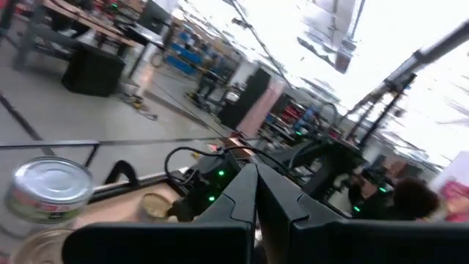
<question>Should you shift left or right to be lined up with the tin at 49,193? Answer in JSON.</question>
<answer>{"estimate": "left"}</answer>
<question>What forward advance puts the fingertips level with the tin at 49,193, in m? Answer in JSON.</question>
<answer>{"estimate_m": 0.134}</answer>
